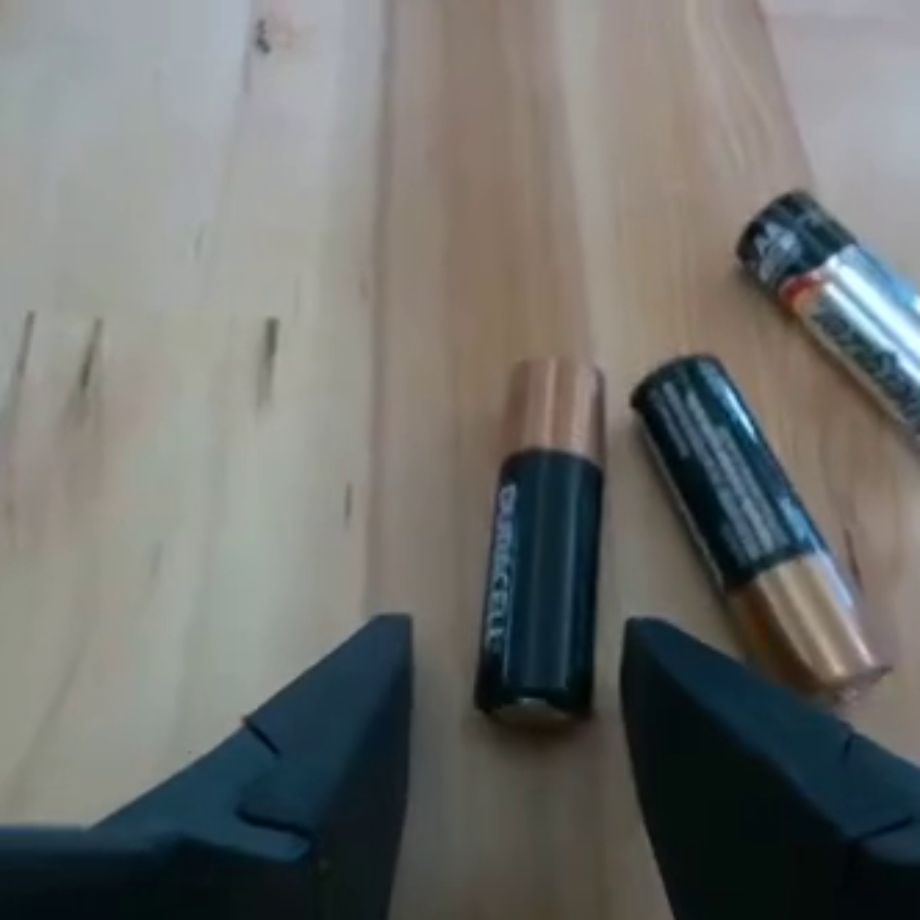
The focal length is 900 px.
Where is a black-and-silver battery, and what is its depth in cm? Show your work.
Pixel: (888, 322)
Opposite edges: (842, 363), (915, 291)
Size in pixels = √((915 − 842)² + (363 − 291)²) = 103 px
Real size ≈ 1.5 cm
Distance from the camera = focal length × real size ÷ size in pixels = 900 × 1.5 ÷ 103 = 13.1 cm
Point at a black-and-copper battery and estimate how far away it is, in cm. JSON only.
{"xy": [538, 544], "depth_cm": 10.7}
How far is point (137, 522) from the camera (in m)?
0.120
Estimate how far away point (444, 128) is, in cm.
16.2
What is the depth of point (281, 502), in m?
0.123
